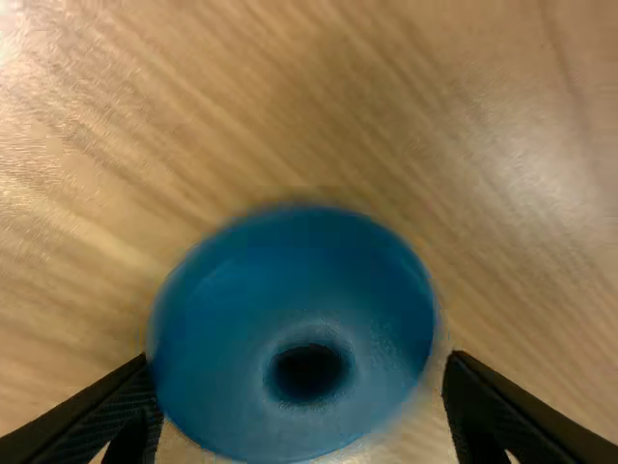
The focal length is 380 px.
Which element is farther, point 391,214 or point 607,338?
point 607,338

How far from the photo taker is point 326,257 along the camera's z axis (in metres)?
0.077

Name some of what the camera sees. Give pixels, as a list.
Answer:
- dark blue ring [291, 320]

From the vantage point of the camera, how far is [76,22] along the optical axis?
67 mm

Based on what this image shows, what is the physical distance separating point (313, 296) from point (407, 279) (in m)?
0.022

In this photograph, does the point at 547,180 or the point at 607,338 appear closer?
the point at 547,180

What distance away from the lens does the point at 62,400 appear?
92 mm

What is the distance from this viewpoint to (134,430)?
0.082 m

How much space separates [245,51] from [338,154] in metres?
0.030

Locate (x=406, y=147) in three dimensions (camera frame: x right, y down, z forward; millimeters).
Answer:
(25, -21, 92)

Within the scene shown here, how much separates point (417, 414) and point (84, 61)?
0.139m

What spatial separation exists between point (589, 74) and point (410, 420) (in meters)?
0.119

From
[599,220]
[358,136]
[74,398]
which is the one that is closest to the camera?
[74,398]

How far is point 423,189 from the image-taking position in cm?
9.8

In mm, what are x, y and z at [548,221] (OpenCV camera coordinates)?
(76, -4, 114)

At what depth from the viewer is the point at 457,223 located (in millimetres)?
105

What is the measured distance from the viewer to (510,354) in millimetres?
132

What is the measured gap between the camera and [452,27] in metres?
0.085
